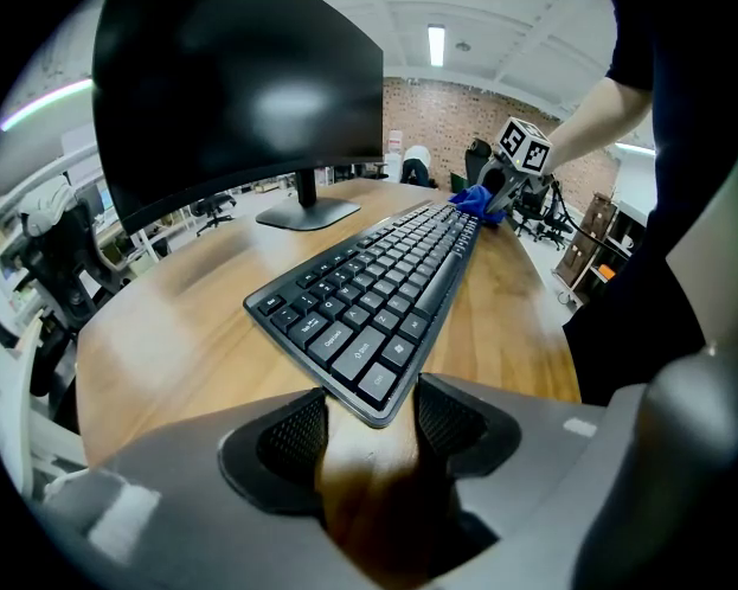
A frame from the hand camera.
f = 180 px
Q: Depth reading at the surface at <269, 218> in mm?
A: approximately 315mm
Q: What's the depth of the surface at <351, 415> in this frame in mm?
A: approximately 95mm
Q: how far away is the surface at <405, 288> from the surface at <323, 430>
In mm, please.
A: approximately 123mm
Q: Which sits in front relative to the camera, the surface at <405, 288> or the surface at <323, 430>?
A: the surface at <323, 430>
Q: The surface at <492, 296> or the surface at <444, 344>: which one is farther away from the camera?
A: the surface at <492, 296>
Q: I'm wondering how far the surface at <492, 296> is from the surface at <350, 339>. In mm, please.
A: approximately 170mm
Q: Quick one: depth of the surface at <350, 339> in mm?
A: approximately 118mm
